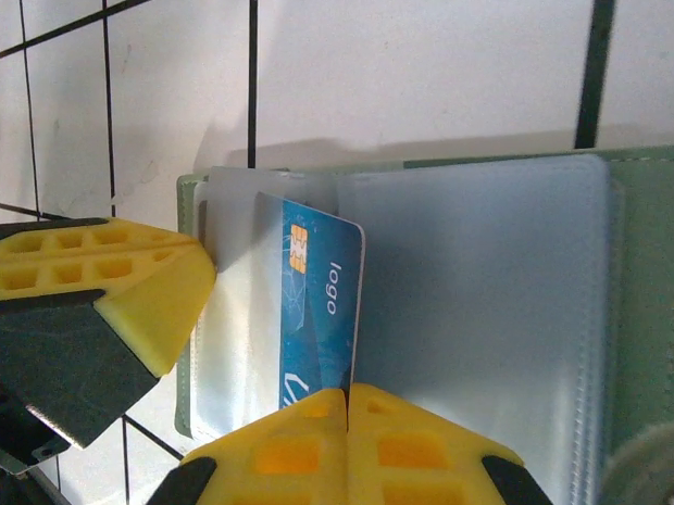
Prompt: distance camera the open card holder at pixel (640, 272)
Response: 78 mm

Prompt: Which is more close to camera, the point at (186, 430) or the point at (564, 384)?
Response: The point at (564, 384)

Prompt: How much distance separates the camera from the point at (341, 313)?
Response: 95 mm

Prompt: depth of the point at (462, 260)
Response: 92 mm

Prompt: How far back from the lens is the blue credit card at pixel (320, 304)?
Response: 100 mm

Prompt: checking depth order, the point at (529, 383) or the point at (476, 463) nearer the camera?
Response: The point at (476, 463)

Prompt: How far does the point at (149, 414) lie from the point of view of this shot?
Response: 209 mm

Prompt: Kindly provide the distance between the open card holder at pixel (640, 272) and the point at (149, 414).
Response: 212 mm

